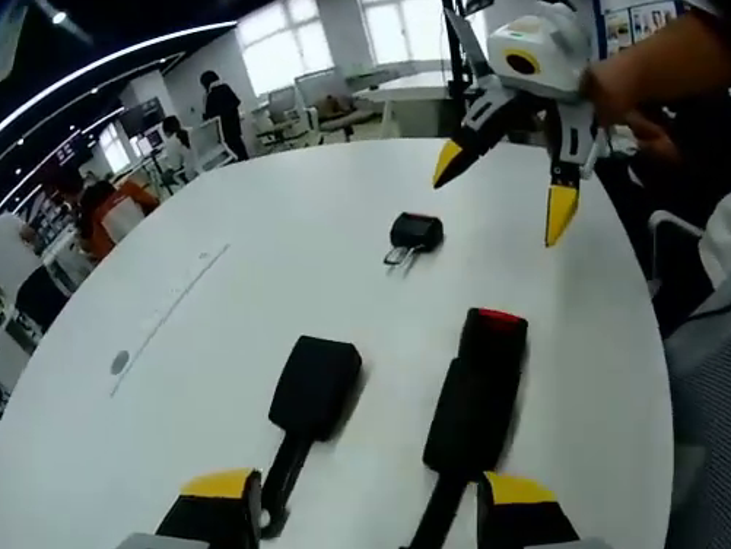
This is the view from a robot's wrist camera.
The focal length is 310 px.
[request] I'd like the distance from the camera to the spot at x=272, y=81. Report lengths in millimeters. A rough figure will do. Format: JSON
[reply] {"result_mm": 4199}
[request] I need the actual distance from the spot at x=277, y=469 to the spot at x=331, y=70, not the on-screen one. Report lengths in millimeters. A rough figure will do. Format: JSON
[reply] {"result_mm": 3151}
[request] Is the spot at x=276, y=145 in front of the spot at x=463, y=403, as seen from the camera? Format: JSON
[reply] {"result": false}
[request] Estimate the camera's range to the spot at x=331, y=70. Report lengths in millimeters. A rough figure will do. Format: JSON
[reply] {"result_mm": 2498}
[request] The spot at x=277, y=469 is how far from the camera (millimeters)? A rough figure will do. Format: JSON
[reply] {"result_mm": 176}
